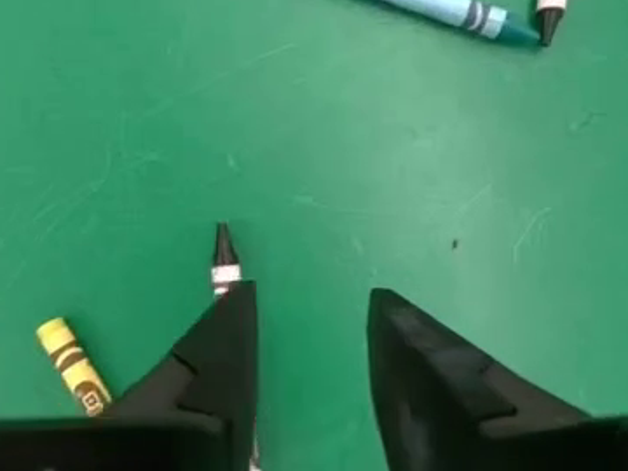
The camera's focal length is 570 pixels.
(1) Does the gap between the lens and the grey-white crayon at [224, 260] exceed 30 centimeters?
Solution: Nope.
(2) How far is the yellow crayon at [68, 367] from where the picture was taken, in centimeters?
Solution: 16.2
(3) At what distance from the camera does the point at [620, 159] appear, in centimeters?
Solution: 18.5
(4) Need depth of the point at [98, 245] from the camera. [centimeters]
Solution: 17.3
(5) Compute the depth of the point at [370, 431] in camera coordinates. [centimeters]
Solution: 17.3
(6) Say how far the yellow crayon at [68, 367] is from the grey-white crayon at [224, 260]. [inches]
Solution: 2.2
